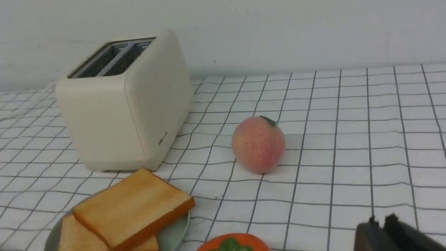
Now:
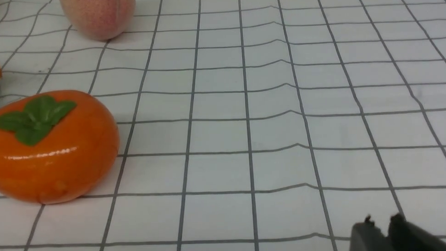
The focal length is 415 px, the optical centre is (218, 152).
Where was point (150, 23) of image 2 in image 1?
[295, 157]
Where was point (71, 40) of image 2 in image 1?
[237, 171]
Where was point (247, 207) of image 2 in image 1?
out of view
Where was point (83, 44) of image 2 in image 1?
[245, 175]
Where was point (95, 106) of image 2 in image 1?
[264, 250]
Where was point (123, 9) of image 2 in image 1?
[277, 154]
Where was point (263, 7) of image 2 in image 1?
[390, 146]
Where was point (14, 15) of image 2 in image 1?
[195, 144]
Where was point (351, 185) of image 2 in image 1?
out of view
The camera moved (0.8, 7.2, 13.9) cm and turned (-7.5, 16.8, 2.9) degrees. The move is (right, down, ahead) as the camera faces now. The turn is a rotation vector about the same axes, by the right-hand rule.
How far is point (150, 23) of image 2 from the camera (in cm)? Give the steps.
Same point in image 1: (295, 157)
Lens distortion: small
Without the rotation = (295, 157) rotated by (7.5, -16.8, -2.9) degrees = (171, 102)
Shift in y = 102 − 23 = 79 px
Pixels from centre = 102 − 152 = -50 px
Depth = (focal length × move down − pixels from centre × move ahead) ÷ shift = (415 × 7.2 − (-50) × 13.9) ÷ 79 = (2988 − (-695)) ÷ 79 = 3683 ÷ 79 = 46.6 cm
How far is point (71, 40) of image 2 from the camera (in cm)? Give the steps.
Same point in image 1: (237, 171)
Lens distortion: small
Without the rotation = (237, 171) rotated by (7.5, -16.8, -2.9) degrees = (112, 118)
Shift in y = 118 − 40 = 78 px
Pixels from centre = 118 − 152 = -34 px
Depth = (focal length × move down − pixels from centre × move ahead) ÷ shift = (415 × 7.2 − (-34) × 13.9) ÷ 78 = (2988 − (-472.6)) ÷ 78 = 3460.6 ÷ 78 = 44.4 cm
